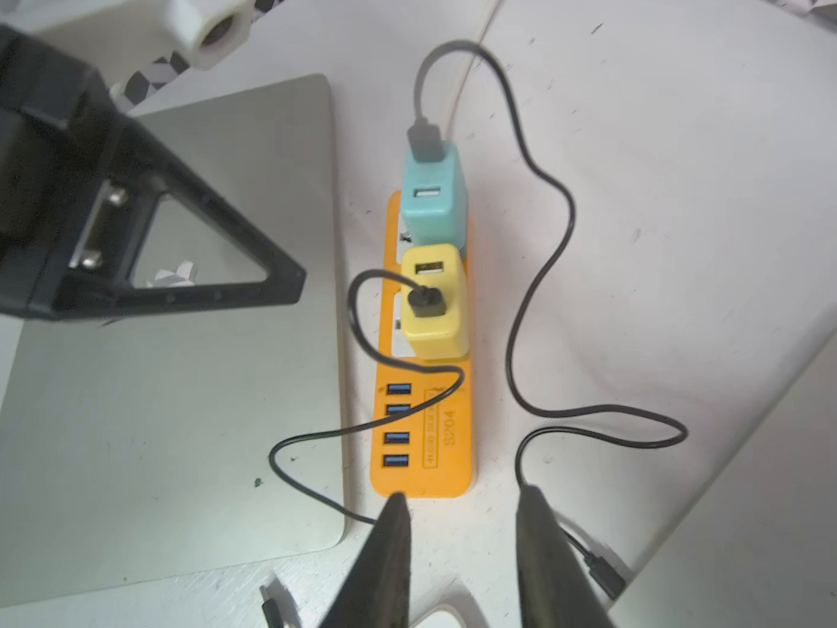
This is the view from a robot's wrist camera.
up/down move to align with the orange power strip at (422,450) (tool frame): 6.3 cm down.
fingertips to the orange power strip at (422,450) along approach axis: 7.3 cm.
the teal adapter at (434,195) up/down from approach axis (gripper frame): 3.7 cm up.
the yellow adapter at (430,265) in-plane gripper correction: 0.3 cm right, 1.1 cm up.
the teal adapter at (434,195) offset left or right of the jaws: 0.5 cm right.
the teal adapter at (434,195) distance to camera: 18.4 cm.
